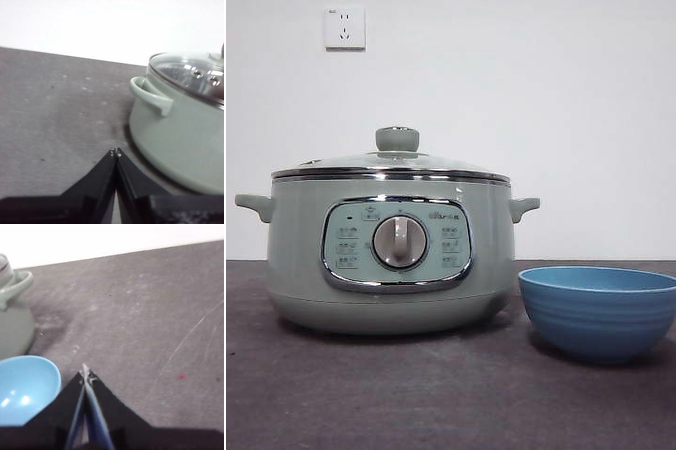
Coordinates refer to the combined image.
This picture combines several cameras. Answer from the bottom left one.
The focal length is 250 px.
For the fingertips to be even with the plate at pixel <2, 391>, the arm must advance 14.1 centimeters.
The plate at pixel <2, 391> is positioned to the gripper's left.
